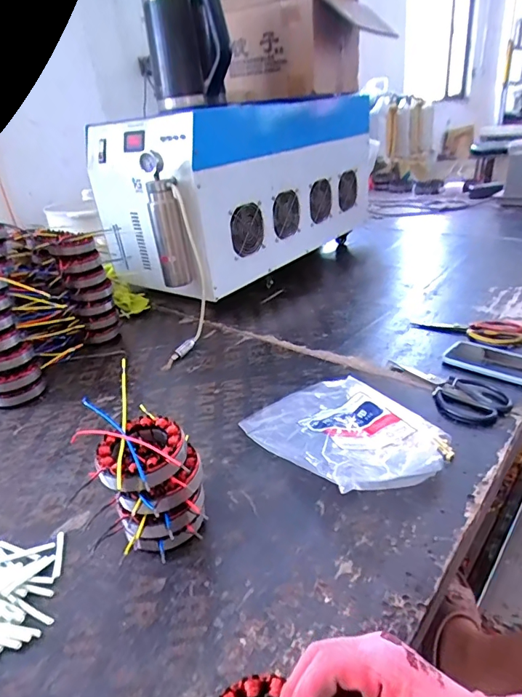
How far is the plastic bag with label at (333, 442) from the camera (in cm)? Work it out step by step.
Edge pixels: (239, 422), (453, 453)
Actual span: about 29.1 cm
Span in the image = sqrt((453 - 239)^2 + (453 - 422)^2) = 216 px
Focal length: about 450 px
Depth = focal length * actual span / span in the image = 450 * 29.1 / 216 = 60.6 cm
